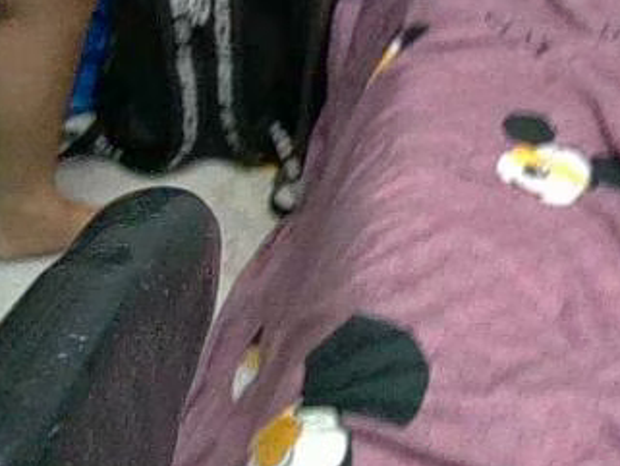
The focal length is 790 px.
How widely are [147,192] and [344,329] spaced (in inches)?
18.52

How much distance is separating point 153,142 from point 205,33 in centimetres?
19.5

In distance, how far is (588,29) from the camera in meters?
0.885

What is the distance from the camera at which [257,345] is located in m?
0.991

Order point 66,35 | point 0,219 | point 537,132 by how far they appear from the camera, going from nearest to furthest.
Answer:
point 537,132, point 66,35, point 0,219

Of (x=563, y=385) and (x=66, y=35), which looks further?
(x=66, y=35)

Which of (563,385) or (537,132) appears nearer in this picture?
(563,385)

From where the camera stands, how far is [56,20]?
0.880 meters

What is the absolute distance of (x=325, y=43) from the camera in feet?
3.880

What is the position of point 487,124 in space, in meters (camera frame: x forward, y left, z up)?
(0.748, -0.176, 0.107)

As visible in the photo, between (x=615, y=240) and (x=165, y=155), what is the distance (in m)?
0.787

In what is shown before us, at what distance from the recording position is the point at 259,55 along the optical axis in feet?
3.848

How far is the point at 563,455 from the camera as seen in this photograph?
17.99 inches

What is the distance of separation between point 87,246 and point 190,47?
3.652 ft

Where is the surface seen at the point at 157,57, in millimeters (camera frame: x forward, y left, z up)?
(1165, 221, 259)

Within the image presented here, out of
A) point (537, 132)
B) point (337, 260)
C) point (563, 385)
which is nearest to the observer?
point (563, 385)

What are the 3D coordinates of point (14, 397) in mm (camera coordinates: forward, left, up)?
(63, 22, -12)

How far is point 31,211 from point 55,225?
3.5 cm

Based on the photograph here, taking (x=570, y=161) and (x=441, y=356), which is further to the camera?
(x=570, y=161)

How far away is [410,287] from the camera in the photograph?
22.66 inches

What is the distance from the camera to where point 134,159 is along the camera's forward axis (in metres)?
1.259

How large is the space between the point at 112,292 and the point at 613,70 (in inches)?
33.45

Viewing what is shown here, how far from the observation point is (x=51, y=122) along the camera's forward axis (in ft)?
3.196
